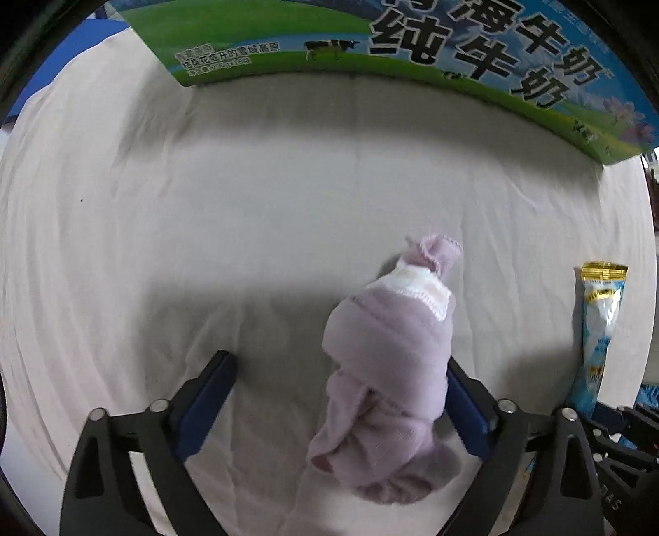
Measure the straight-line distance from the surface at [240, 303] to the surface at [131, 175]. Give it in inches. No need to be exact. 4 in
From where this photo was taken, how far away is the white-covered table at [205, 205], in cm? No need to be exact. 10 cm
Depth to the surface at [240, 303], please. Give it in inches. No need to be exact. 4 in
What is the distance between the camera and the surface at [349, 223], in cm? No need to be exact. 10 cm
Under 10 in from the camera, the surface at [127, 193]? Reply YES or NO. YES
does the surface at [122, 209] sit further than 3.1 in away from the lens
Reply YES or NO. YES
